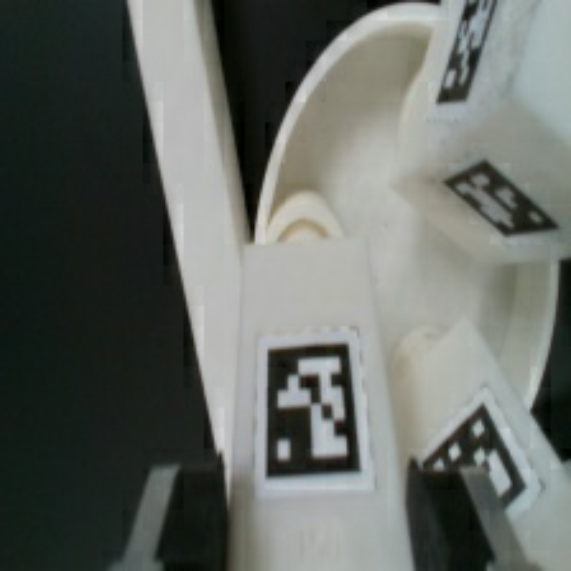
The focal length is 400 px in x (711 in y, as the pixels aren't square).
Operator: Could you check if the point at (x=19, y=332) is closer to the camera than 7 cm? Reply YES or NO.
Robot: NO
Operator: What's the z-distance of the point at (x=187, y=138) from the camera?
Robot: 13.2 cm
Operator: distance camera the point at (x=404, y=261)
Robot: 16.5 cm
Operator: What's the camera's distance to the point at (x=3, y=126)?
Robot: 16.4 cm
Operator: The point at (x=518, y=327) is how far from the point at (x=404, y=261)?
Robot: 4.7 cm
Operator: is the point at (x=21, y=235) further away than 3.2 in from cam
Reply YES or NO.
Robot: YES
